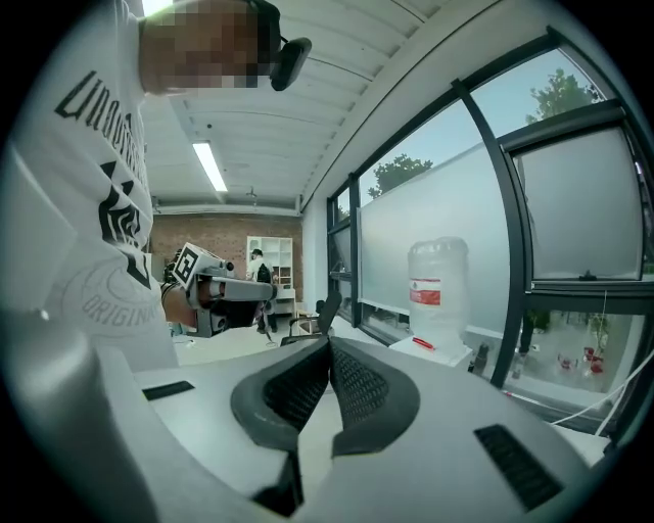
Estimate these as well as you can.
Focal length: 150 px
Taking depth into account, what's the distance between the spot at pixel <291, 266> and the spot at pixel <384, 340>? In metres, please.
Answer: 2.7m
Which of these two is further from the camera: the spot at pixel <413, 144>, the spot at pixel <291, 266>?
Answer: the spot at pixel <291, 266>
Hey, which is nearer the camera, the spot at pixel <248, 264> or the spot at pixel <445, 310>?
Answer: the spot at pixel <445, 310>
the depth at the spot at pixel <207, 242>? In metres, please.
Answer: 3.1m
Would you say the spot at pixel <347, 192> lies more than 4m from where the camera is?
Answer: nope
